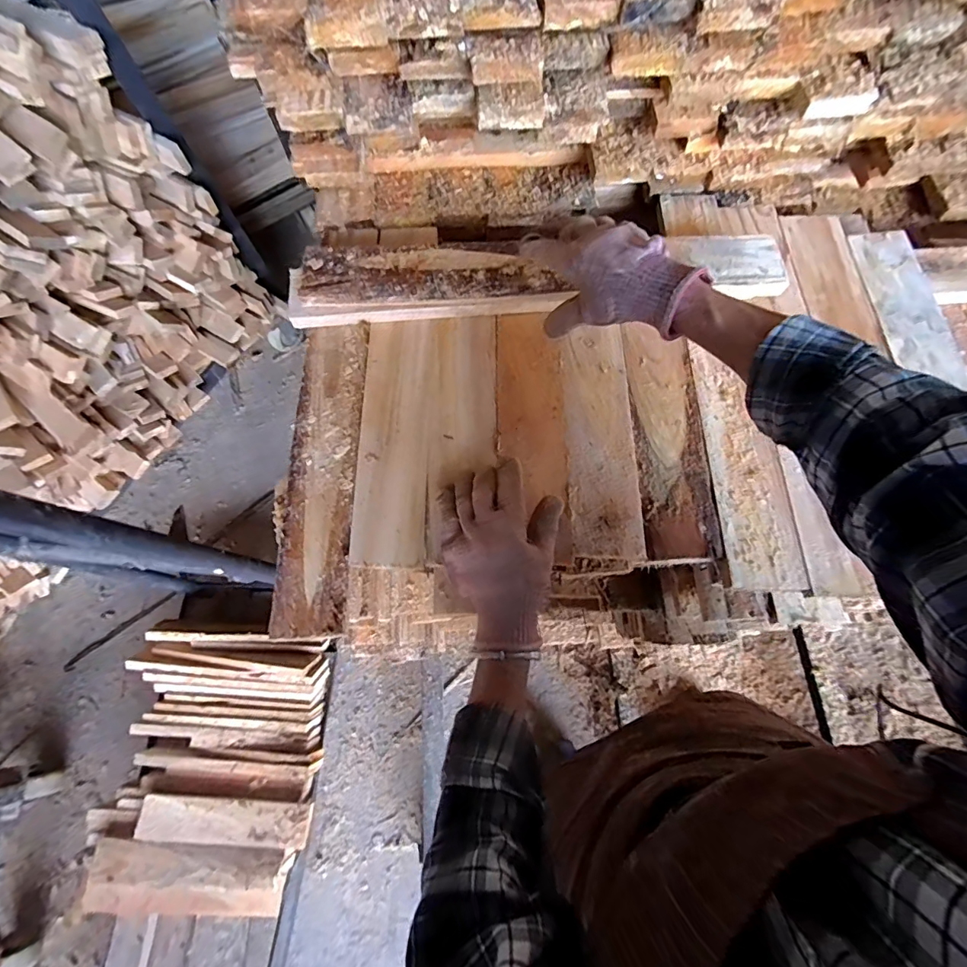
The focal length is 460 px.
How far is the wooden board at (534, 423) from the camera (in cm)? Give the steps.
Opposite edges: (542, 315), (557, 563)
True size ≈ 26.6 cm
Apparent size = √((557 - 542)² + (563 - 315)²) = 248 px
Distance = focal length × true size / apparent size = 460 × 26.6 / 248 = 49.3 cm
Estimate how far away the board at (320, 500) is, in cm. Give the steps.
Opposite edges: (333, 326), (304, 637)
True size ≈ 32.9 cm
Apparent size = √((333 - 304)² + (637 - 326)²) = 312 px
Distance = focal length × true size / apparent size = 460 × 32.9 / 312 = 48.5 cm
